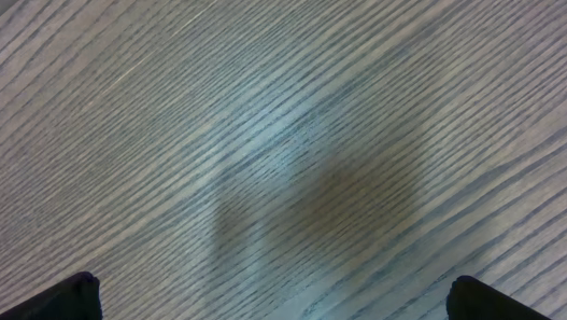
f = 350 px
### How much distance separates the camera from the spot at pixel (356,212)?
Its depth is about 19.4 centimetres.

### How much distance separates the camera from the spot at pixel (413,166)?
Its depth is about 19.1 centimetres.

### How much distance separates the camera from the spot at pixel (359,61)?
Its depth is about 19.4 centimetres.

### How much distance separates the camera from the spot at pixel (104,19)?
Its depth is about 21.1 centimetres.

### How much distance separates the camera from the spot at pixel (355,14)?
Its depth is about 19.5 centimetres.

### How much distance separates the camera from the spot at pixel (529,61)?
Its depth is about 18.5 centimetres.

